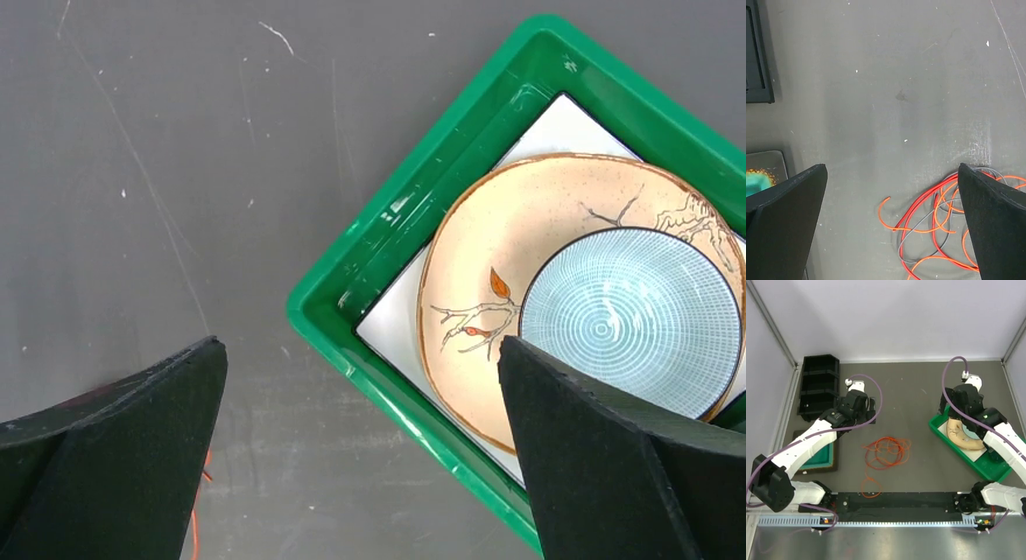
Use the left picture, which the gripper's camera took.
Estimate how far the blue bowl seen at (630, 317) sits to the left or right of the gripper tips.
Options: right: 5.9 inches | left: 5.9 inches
right: 5.9 inches
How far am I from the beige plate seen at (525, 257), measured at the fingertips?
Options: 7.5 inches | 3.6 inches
7.5 inches
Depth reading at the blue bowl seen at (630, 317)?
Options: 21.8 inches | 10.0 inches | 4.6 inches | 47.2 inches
10.0 inches
